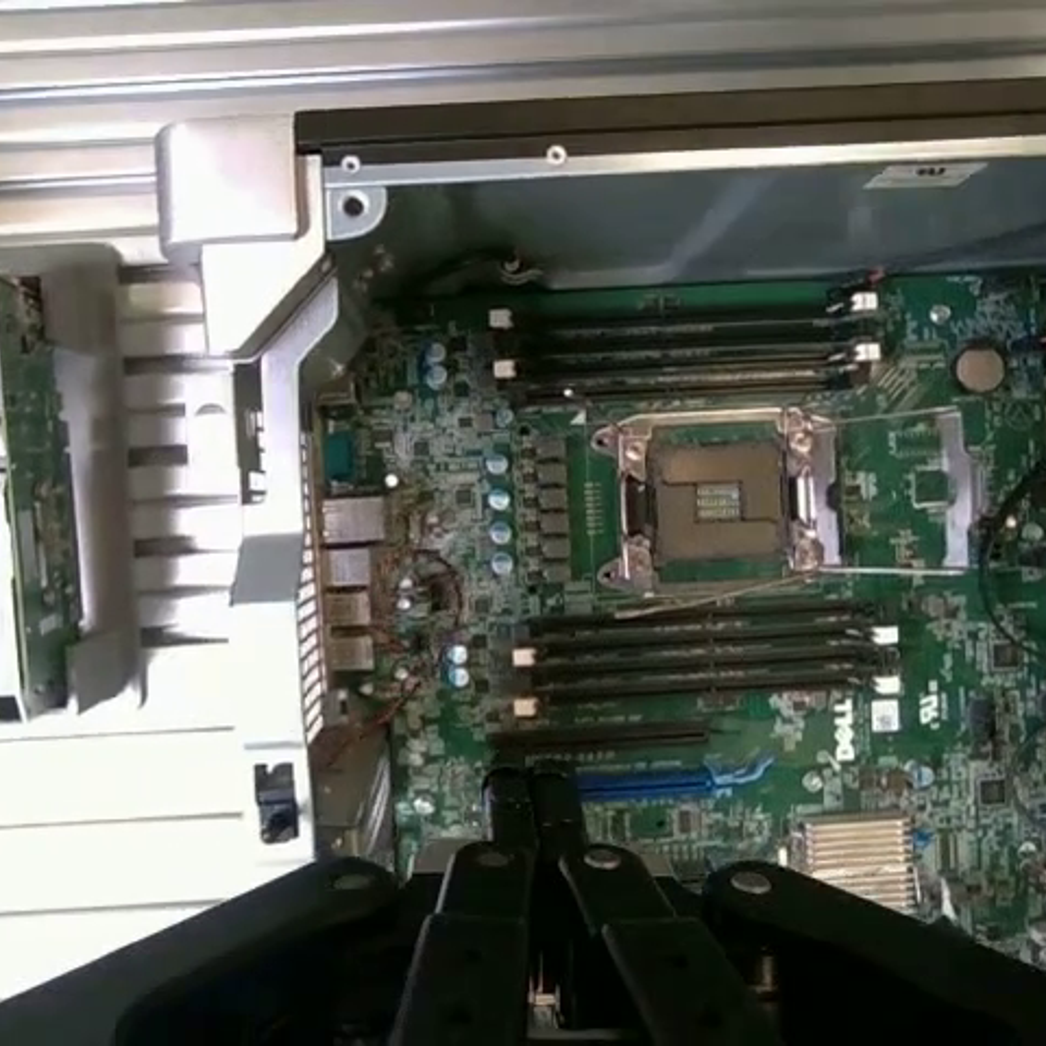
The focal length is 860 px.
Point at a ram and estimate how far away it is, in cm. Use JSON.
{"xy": [33, 500], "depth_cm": 31.6}
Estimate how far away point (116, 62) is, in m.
0.375
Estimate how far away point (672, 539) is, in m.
0.360
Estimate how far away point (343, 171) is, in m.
0.211
